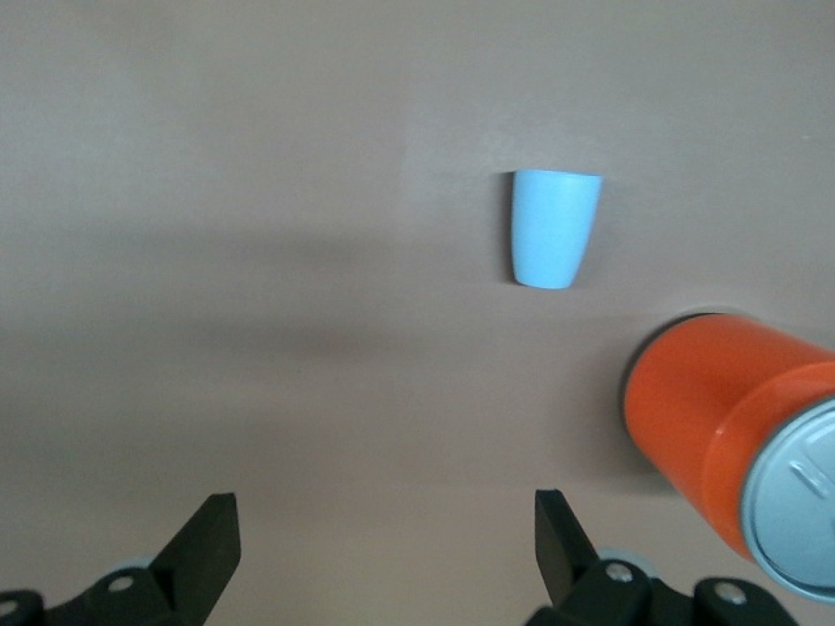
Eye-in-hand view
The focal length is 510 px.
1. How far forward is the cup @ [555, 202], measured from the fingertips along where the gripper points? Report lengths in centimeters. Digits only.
29.4
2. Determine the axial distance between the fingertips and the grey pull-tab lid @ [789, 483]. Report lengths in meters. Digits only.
0.173
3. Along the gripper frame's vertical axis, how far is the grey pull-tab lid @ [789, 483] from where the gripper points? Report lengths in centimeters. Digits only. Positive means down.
7.8
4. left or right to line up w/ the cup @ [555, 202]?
right
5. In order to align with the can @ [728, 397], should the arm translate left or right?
right
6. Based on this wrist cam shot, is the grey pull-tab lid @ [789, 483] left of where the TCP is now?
no
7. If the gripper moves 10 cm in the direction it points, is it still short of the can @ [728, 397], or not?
yes
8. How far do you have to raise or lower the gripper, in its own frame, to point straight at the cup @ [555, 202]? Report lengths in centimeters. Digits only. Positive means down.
-12.5
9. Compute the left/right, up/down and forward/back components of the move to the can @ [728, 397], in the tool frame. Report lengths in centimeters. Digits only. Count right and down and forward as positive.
[25.2, 3.0, 22.1]
